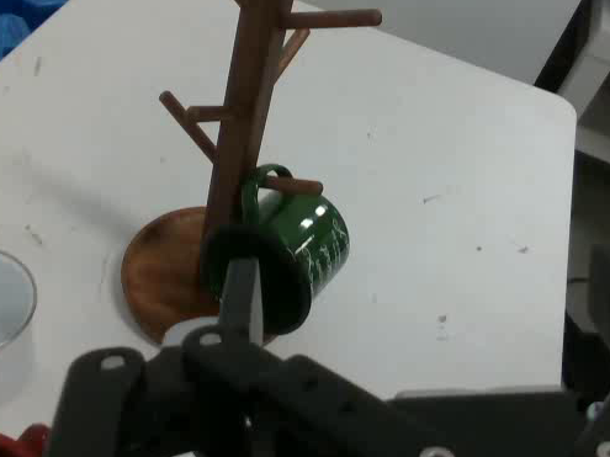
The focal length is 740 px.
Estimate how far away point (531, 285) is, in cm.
69.6
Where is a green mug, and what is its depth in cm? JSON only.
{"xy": [296, 234], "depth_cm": 50.2}
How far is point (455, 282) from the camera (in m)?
0.68
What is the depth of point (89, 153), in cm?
69.0
